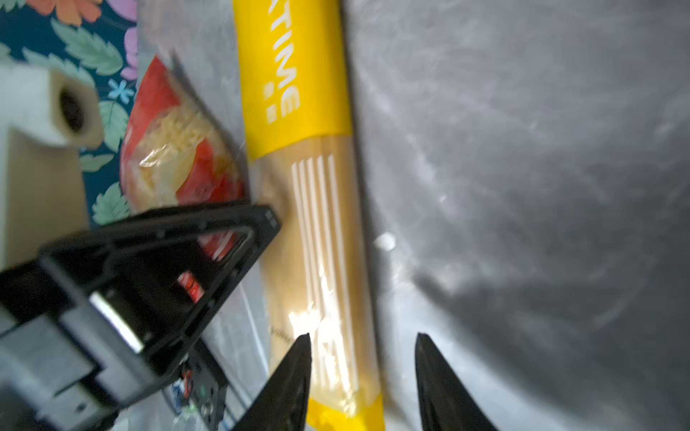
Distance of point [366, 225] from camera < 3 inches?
nope

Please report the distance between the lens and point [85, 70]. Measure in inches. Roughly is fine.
15 inches

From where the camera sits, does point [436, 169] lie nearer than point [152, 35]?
yep

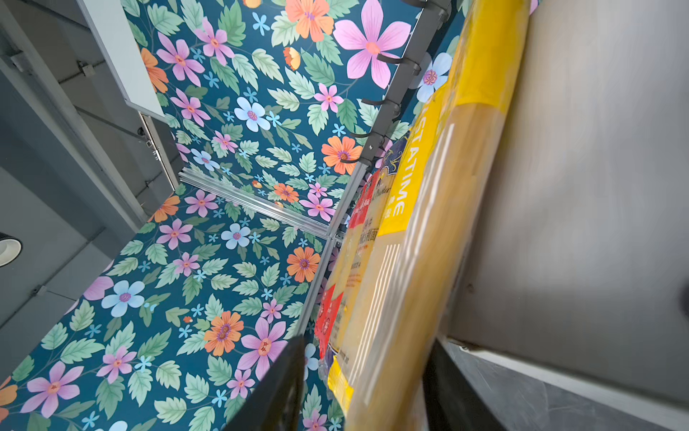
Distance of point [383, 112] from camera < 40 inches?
yep

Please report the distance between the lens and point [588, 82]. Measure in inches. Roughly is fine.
4 inches

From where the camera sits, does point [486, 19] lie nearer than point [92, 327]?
yep

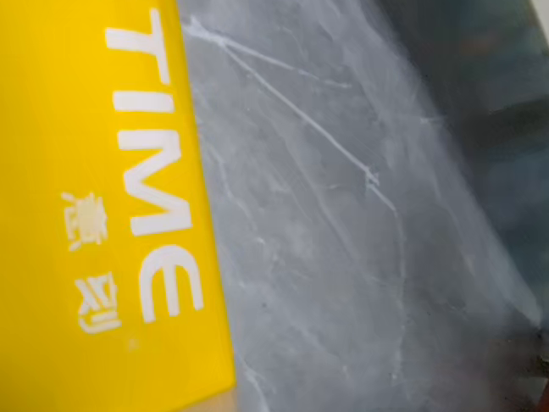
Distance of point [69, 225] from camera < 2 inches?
nope

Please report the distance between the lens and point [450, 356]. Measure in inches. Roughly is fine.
11 inches

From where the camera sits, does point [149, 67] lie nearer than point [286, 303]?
yep

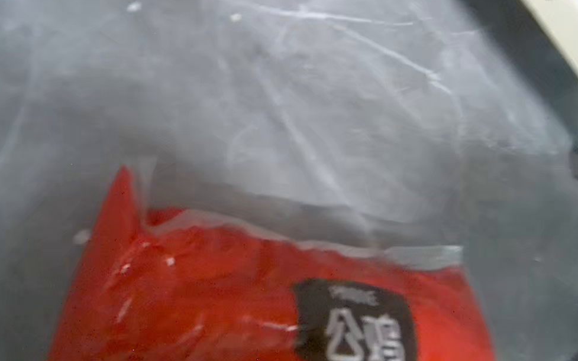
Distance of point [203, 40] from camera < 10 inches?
yep

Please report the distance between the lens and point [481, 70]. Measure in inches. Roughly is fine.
10 inches

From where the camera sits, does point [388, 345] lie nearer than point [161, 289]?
nope

